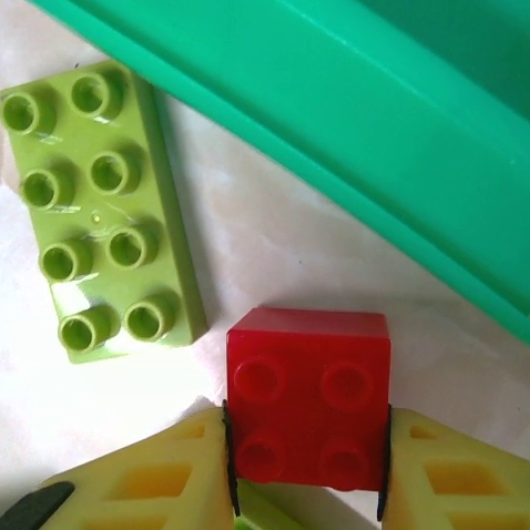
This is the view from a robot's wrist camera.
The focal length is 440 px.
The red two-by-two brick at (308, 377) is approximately 3.0 centimeters in width.
